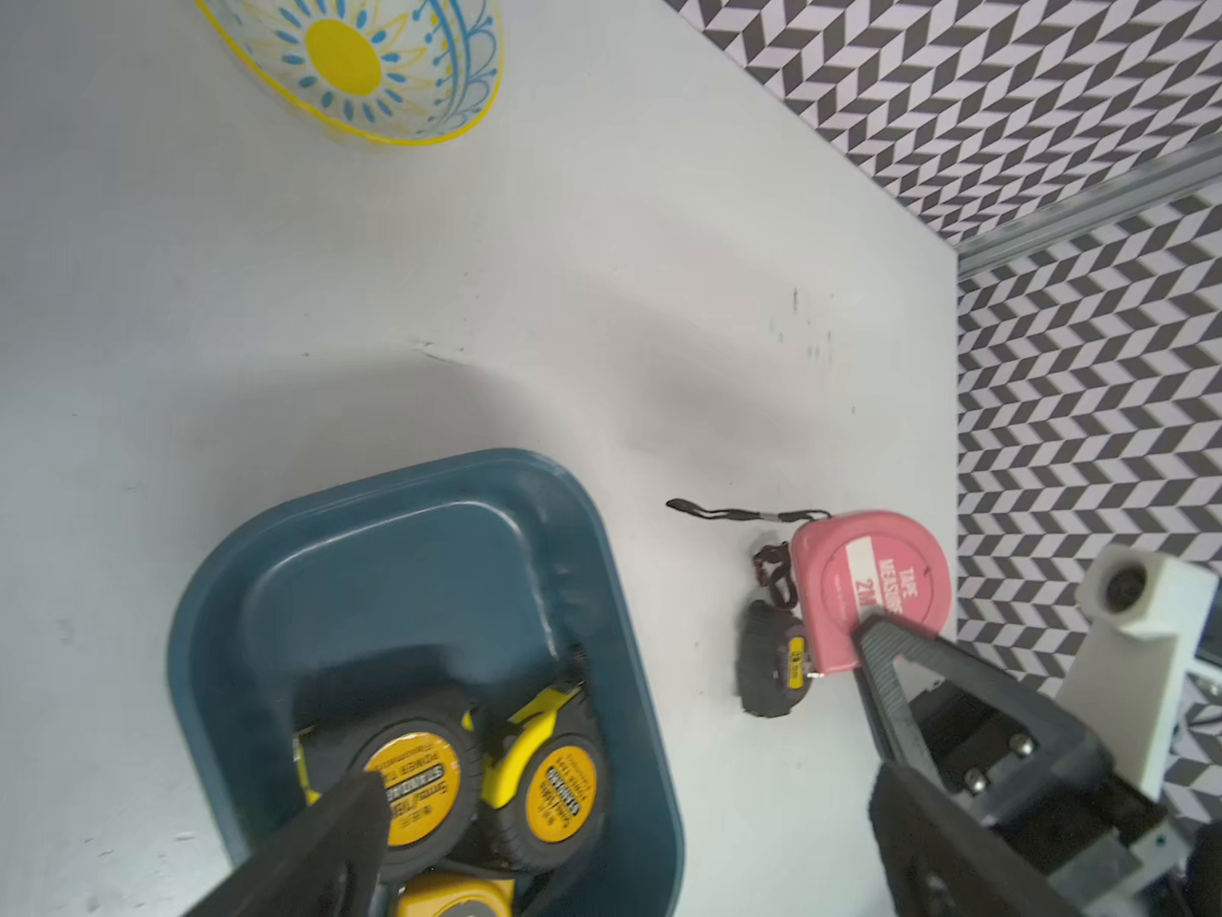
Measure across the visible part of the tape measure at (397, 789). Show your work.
Actual size ~ 6.5 cm
Endpoints: (375, 715), (421, 869)
Size in the image = sqrt((421 - 375)**2 + (869 - 715)**2) = 161 px
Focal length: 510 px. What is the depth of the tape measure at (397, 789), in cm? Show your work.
Distance = focal length * actual size / size in the image = 510 * 6.5 / 161 = 20.6 cm
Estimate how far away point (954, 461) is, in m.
0.66
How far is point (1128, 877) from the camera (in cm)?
16.6
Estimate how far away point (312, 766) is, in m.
0.20
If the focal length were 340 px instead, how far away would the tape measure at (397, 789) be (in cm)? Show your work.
Distance = focal length * actual size / size in the image = 340 * 6.5 / 161 = 13.7 cm
